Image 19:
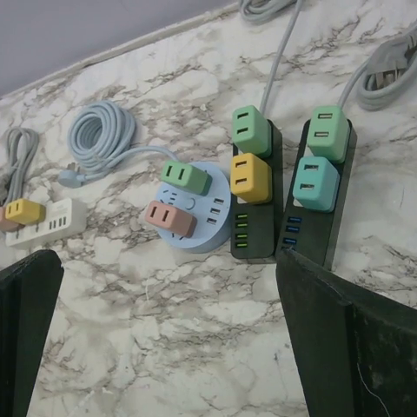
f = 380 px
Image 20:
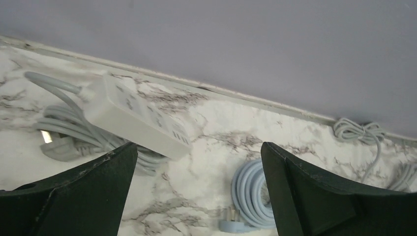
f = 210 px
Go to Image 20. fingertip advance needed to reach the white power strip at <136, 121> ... 61 millimetres
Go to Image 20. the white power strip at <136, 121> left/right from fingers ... Left by 70 millimetres
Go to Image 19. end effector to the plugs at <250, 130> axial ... 220 millimetres
